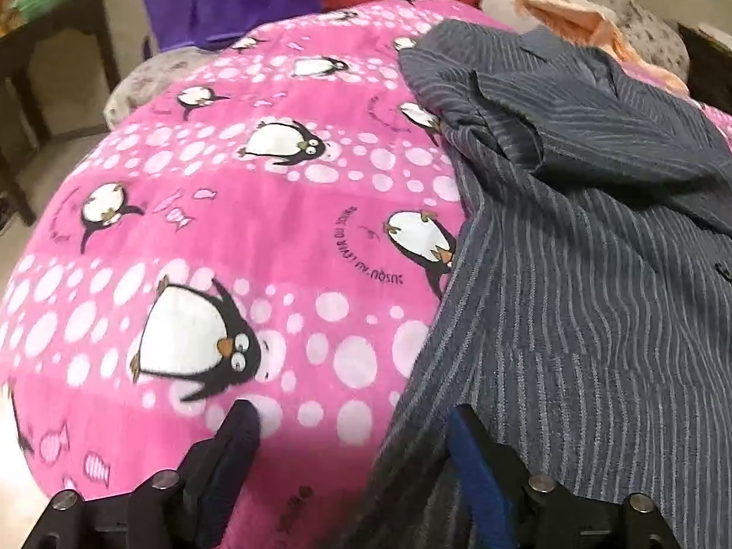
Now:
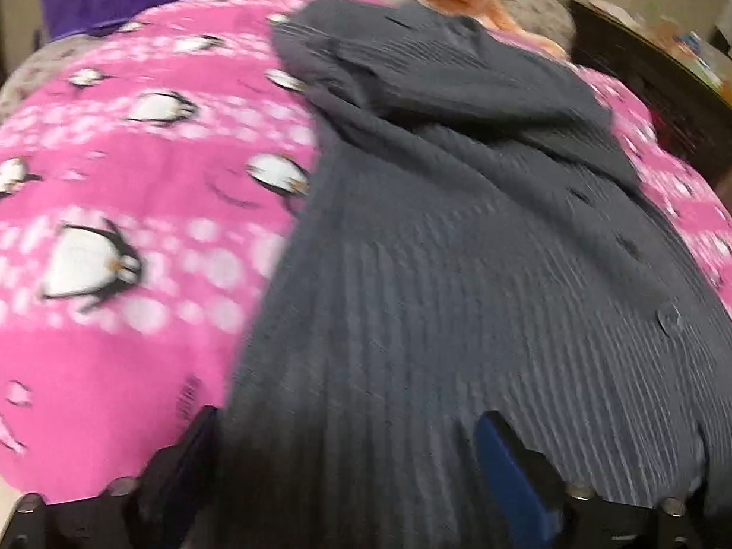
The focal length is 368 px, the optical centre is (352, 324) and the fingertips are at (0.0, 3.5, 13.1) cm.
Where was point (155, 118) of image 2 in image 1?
[276, 153]
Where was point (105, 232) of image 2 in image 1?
[214, 298]
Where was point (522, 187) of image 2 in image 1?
[676, 268]
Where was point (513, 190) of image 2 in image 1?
[667, 272]
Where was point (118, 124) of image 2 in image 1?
[232, 157]
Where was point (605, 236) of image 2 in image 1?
out of view
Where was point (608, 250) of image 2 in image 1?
out of view
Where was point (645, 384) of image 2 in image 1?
out of view
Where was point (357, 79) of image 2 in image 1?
[504, 124]
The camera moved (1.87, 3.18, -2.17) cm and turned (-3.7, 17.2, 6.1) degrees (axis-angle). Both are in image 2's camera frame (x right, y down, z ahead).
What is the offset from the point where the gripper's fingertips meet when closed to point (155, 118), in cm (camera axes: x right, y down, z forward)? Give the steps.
Same point in image 1: (276, 153)
Lens distortion: too large to triangulate
Depth by eye ≈ 19.1 cm
Right of the camera ≈ -13.1 cm
Down from the camera ≈ -13.8 cm
Offset = (right, down, depth) − fingertips = (-13.1, -13.8, 19.1) − (0.0, 3.5, 13.1) = (-13.1, -17.3, 6.0) cm
Between the fingers? no
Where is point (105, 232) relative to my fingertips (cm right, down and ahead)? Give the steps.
Same point in image 1: (214, 298)
Lens distortion: too large to triangulate
Depth by eye ≈ 13.9 cm
Right of the camera ≈ -11.5 cm
Down from the camera ≈ -4.3 cm
Offset = (right, down, depth) − fingertips = (-11.5, -4.3, 13.9) − (0.0, 3.5, 13.1) = (-11.5, -7.8, 0.8) cm
Between the fingers? no
